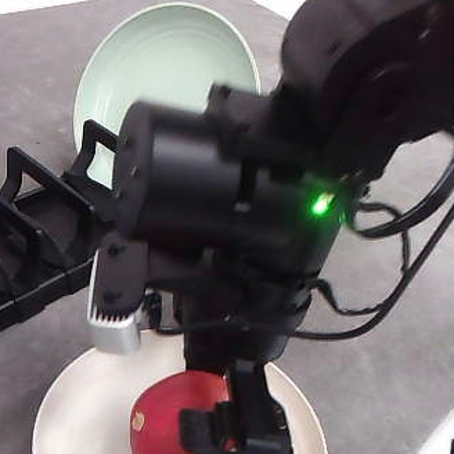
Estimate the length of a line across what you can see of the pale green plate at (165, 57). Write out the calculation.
True size ≈ 17.4 cm
Edges: (78, 89), (242, 37)
Apparent size = √((242 − 78)² + (89 − 37)²) = 172 px
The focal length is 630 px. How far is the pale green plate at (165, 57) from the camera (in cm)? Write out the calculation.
Depth = focal length × true size ÷ apparent size = 630 × 17.4 ÷ 172 = 63.7 cm
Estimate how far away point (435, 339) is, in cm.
59.7
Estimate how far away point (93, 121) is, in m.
0.599
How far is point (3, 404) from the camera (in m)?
0.455
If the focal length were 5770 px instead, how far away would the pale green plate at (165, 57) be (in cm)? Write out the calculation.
Depth = focal length × true size ÷ apparent size = 5770 × 17.4 ÷ 172 = 583.7 cm
